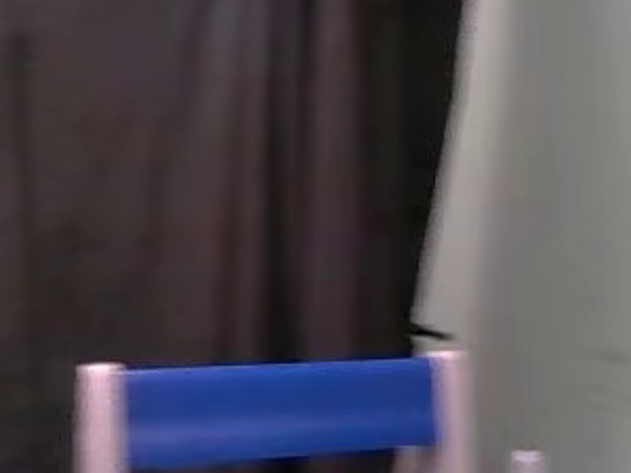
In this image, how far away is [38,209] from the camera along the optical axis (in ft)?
3.74

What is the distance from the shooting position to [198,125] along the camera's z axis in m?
1.07

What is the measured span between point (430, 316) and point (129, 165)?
479mm

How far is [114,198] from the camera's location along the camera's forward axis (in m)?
1.11

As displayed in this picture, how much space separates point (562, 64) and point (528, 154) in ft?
0.37

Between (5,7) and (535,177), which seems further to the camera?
(5,7)

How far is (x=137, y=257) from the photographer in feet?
3.63

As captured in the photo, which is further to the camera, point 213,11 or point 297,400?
point 213,11

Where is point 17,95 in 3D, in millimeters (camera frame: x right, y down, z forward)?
(-403, -189, 1145)

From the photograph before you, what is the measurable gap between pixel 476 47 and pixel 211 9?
35.0cm

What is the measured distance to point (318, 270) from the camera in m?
1.09

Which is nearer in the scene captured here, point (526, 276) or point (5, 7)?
point (526, 276)

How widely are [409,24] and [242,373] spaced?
24.66 inches

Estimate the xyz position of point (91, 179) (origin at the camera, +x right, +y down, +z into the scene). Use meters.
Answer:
(-0.300, -0.074, 1.122)

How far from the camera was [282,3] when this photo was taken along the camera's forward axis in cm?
109.0

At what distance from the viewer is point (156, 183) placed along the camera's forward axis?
1099 millimetres

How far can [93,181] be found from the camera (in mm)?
1122

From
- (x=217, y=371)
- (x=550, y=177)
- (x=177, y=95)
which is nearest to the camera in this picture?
(x=217, y=371)

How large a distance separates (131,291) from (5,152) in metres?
0.27

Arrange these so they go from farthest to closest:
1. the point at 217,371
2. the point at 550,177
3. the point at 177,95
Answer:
the point at 177,95
the point at 550,177
the point at 217,371

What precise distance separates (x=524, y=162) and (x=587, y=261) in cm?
16.5

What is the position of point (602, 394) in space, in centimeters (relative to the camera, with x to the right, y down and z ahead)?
(31.8, 17.5, 90.3)

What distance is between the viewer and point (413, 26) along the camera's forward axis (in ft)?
3.70
